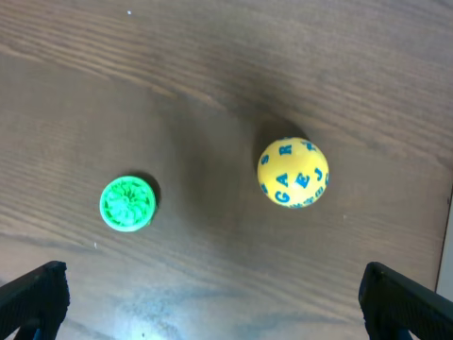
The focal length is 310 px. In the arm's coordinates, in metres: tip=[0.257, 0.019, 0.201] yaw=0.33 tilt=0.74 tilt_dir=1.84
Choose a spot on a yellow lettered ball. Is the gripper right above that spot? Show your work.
Yellow lettered ball: pixel (293, 161)
Spot straight below the gripper: (196, 266)
Error right in the image ≈ 0.079 m
Error up in the image ≈ 0.087 m
Image right, in the arm's axes = (cos(yaw), sin(yaw)) = (cos(0.33), sin(0.33)) = (0.946, 0.324)
Image up, in the arm's axes = (-sin(yaw), cos(yaw)) = (-0.324, 0.946)
Move = error right × image right + error up × image up = 0.079 × (0.946, 0.324) + 0.087 × (-0.324, 0.946) = (0.047, 0.108) m
Target = tip + move = (0.257, 0.019) + (0.047, 0.108) = (0.304, 0.127) m
Distance to move = √(0.047² + 0.108²) = 0.118 m
Lined up (within 0.02 m)? 0.118 ≥ 0.02, so no
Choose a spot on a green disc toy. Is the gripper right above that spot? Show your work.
Green disc toy: pixel (126, 204)
Spot straight below the gripper: (196, 266)
Error right in the image ≈ -0.067 m
Error up in the image ≈ 0.055 m
Image right, in the arm's axes = (cos(yaw), sin(yaw)) = (cos(0.33), sin(0.33)) = (0.946, 0.324)
Image up, in the arm's axes = (-sin(yaw), cos(yaw)) = (-0.324, 0.946)
Move = error right × image right + error up × image up = -0.067 × (0.946, 0.324) + 0.055 × (-0.324, 0.946) = (-0.081, 0.030) m
Target = tip + move = (0.257, 0.019) + (-0.081, 0.030) = (0.176, 0.049) m
Distance to move = √((-0.081)² + 0.030²) = 0.086 m
Lined up (within 0.02 m)? 0.086 ≥ 0.02, so no
